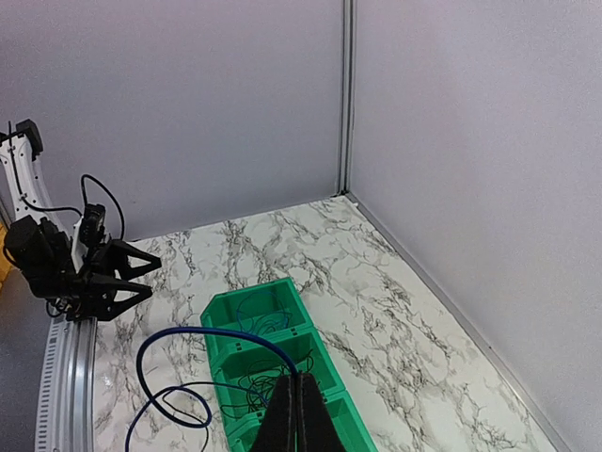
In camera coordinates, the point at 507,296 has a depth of 472 millimeters.
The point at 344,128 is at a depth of 914 millimeters.
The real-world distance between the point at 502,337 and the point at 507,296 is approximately 87 millimeters.
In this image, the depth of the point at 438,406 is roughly 436 millimeters.
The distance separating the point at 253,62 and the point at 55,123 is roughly 529 millimeters.
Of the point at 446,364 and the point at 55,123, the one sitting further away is the point at 55,123.
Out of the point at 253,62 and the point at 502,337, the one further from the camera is the point at 253,62.
